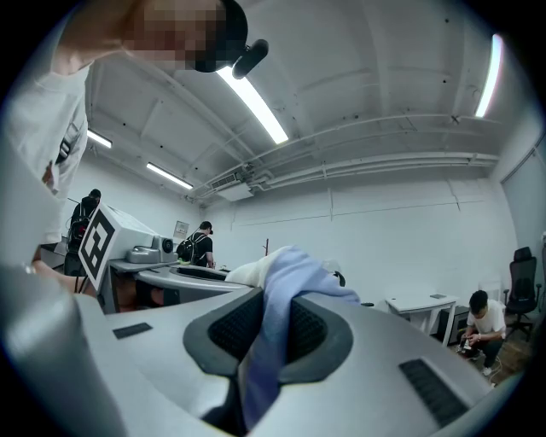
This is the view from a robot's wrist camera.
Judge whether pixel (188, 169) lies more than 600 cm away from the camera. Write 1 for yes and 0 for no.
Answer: 0
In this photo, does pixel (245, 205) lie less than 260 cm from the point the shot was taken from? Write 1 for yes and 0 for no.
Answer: 0
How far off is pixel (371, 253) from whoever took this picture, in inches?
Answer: 65.8 in.
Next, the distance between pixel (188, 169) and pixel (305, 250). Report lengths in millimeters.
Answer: 3424 mm.
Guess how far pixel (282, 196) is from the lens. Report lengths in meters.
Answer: 2.870 m.
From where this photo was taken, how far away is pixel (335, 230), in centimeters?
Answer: 207.4 cm.
